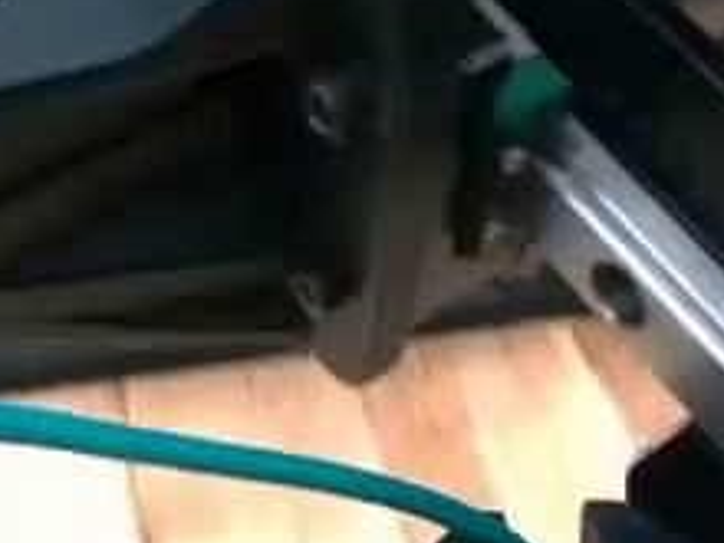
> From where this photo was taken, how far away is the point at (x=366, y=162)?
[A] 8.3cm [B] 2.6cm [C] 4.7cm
A
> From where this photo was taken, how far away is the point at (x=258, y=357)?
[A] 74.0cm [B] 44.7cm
B
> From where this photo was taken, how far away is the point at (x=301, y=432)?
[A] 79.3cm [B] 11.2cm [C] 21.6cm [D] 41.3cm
D
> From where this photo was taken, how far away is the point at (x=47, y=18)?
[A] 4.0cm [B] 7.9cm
B
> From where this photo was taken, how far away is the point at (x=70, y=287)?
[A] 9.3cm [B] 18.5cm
A
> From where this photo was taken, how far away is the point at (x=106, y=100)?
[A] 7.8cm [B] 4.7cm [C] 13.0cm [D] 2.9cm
A
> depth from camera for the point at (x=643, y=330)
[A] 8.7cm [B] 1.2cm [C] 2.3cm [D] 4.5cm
A
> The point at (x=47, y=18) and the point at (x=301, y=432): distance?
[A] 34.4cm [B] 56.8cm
A
